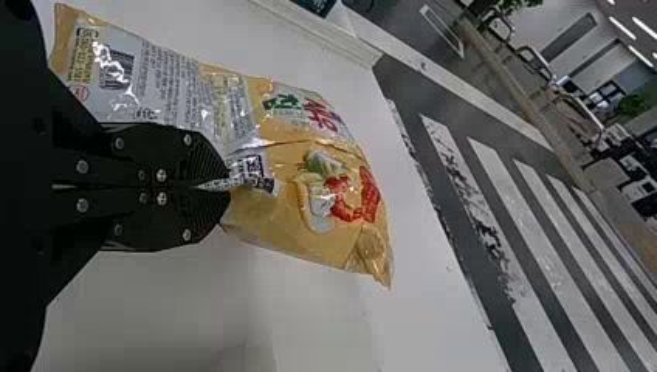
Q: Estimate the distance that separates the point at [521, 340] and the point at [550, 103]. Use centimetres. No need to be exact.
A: approx. 589 centimeters
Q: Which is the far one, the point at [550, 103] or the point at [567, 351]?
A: the point at [550, 103]
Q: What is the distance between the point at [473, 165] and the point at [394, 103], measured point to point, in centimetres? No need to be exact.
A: approx. 94 centimeters
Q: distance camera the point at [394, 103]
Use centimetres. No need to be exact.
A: approx. 274 centimeters
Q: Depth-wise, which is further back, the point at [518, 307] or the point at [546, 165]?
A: the point at [546, 165]
